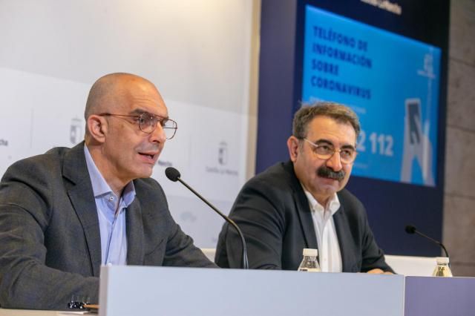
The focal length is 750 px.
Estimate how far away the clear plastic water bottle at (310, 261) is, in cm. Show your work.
Edge pixels: (308, 248), (308, 271)
Actual span: about 8.3 cm
Span in pixels = 271 - 248 = 23 px
Distance = focal length * actual span / span in pixels = 750 * 8.3 / 23 = 270.7 cm
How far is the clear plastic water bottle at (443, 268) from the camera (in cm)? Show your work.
Edge pixels: (432, 274), (452, 274)
Actual span: about 8.2 cm
Span in pixels = 452 - 432 = 20 px
Distance = focal length * actual span / span in pixels = 750 * 8.2 / 20 = 307.5 cm
